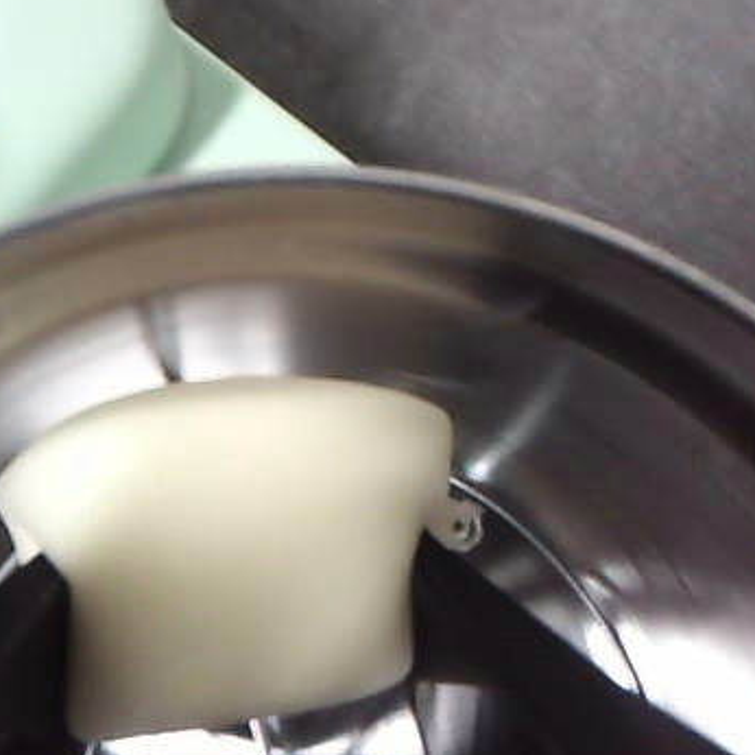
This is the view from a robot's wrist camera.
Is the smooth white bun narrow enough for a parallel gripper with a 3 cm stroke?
no
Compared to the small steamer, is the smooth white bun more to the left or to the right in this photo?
left
